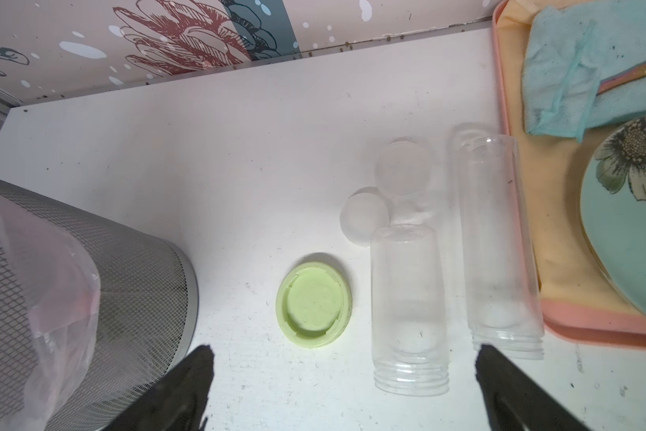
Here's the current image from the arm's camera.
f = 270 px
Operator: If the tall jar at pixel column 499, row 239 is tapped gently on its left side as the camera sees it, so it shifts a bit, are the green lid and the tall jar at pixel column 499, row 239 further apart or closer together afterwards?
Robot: further apart
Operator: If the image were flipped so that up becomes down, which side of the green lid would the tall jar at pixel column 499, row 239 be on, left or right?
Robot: right
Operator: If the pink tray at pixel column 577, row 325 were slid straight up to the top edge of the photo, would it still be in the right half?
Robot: yes
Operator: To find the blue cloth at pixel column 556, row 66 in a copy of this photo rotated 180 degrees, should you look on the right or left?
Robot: left
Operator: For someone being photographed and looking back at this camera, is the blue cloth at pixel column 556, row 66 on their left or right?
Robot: left
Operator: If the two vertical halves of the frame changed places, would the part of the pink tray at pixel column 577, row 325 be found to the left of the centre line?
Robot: yes
